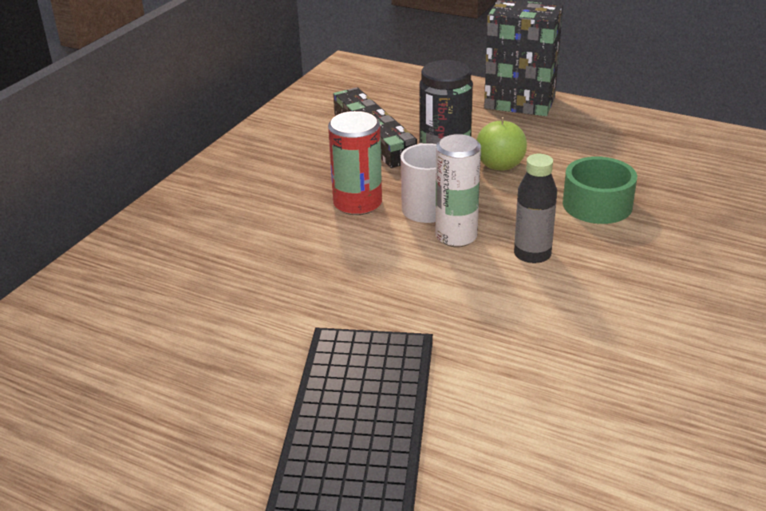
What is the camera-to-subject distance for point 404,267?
1.15 metres

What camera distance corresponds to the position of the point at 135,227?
1.24m

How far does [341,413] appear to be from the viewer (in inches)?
36.52

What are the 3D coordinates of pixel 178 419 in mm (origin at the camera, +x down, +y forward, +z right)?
(164, 951, -205)

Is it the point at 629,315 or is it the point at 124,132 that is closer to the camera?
the point at 629,315

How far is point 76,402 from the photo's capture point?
3.197ft

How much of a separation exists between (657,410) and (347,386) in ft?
1.01

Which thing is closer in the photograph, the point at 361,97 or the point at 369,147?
the point at 369,147

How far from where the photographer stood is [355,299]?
3.624 ft

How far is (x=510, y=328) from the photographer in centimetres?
105.4

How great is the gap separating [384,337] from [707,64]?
2.53 meters

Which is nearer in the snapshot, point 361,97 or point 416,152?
point 416,152

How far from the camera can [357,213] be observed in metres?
1.25

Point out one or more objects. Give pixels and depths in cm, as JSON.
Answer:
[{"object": "jar", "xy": [445, 101], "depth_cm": 124.5}, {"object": "mug", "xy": [419, 183], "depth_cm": 120.1}]

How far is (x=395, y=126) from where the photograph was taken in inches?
54.09

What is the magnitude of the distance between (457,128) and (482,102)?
0.26m

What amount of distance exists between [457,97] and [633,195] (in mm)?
259

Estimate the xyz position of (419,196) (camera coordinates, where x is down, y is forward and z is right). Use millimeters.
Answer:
(-75, 1213, 46)
